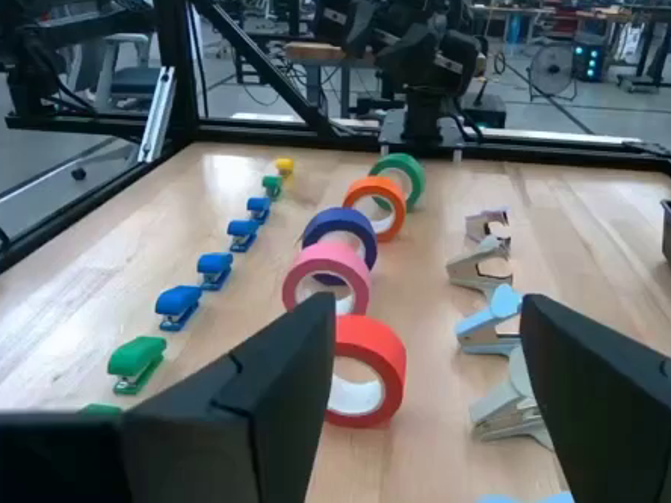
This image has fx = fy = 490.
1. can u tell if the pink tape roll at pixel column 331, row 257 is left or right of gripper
Left, that's it.
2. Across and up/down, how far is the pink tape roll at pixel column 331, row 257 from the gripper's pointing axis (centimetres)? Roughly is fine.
It's 5 cm to the left and 7 cm down.
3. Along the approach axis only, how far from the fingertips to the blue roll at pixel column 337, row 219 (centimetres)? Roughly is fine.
27 cm more.
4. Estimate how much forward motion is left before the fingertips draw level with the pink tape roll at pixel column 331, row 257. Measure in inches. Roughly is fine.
8 in along the approach axis.
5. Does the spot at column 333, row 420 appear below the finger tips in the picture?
Yes.
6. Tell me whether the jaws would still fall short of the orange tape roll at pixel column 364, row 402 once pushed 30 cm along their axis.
No.
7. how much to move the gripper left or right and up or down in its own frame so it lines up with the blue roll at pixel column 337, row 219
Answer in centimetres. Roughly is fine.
In the gripper's own frame, pointing the fingers straight at the blue roll at pixel column 337, row 219 calls for a shift of 5 cm to the left and 7 cm down.
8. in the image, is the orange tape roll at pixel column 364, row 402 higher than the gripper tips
No.
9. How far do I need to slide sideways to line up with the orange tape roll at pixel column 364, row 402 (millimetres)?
About 24 mm to the left.
